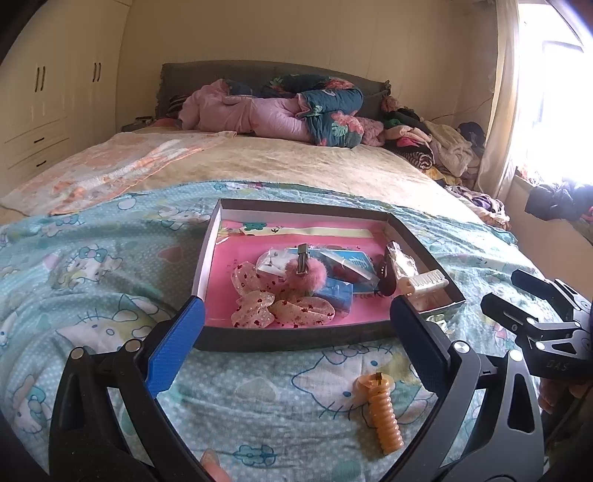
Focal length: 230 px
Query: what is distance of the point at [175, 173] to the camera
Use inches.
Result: It's 19.9 inches away.
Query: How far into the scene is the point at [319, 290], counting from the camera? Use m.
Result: The camera is 0.221 metres from the point at [319, 290].
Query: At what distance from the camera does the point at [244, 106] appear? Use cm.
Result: Somewhere near 108.3 centimetres.
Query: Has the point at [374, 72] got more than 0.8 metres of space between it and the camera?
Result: Yes.
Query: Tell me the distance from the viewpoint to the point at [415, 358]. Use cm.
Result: 7.6 centimetres, roughly.
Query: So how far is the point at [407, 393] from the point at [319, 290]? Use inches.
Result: It's about 5.3 inches.
